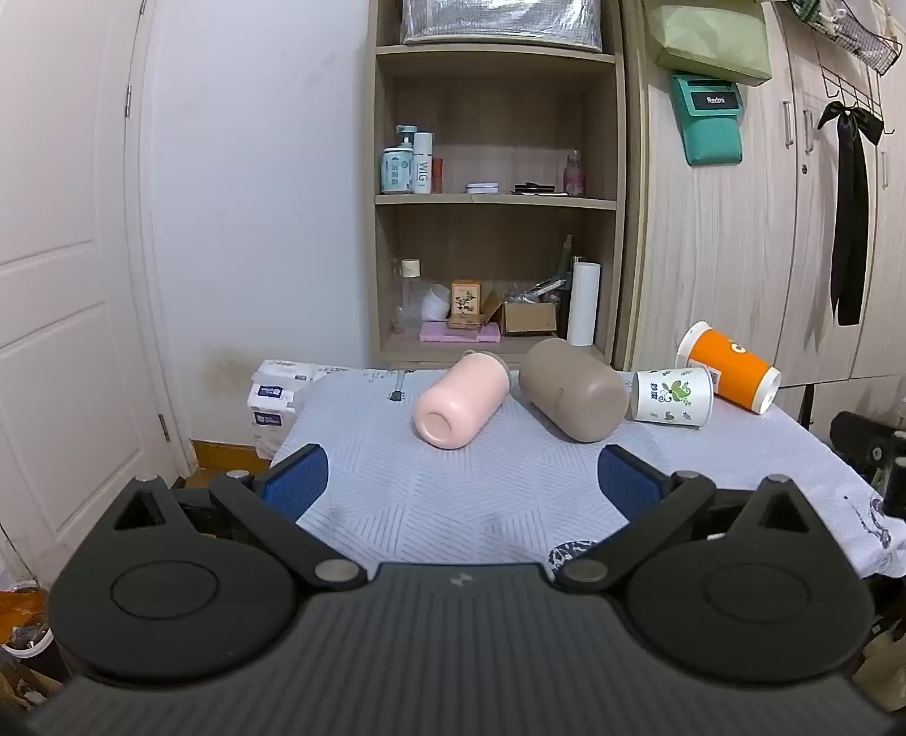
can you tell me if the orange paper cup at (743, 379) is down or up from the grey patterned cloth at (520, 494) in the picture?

up

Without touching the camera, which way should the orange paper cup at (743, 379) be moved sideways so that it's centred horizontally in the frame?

left

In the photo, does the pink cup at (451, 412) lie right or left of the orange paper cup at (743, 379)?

left

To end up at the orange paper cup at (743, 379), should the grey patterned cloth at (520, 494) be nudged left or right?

right

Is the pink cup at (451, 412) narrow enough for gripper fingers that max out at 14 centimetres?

yes

